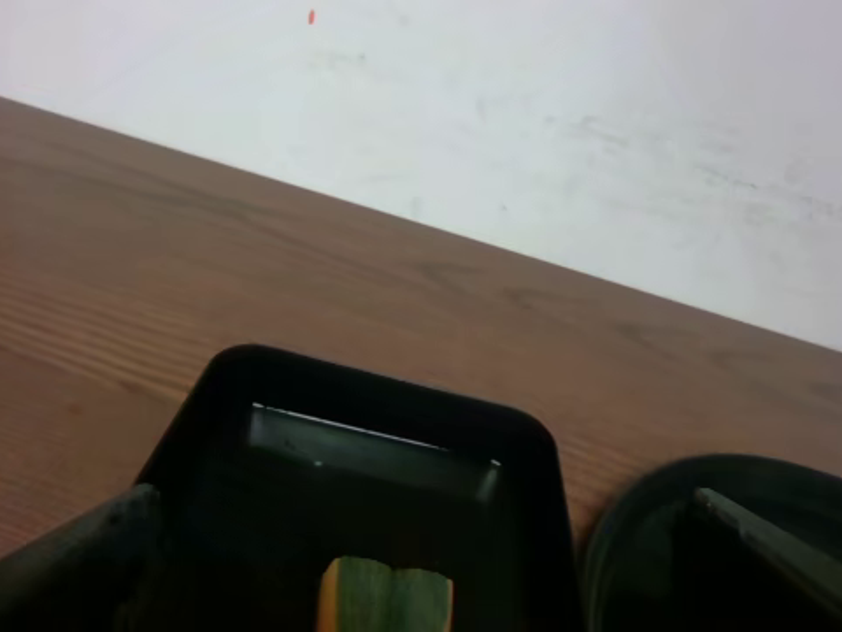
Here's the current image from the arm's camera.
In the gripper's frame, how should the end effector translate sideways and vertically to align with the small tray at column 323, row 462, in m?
left: 0.053 meters, down: 0.133 meters
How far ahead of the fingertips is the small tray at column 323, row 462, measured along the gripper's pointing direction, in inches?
6.7 inches
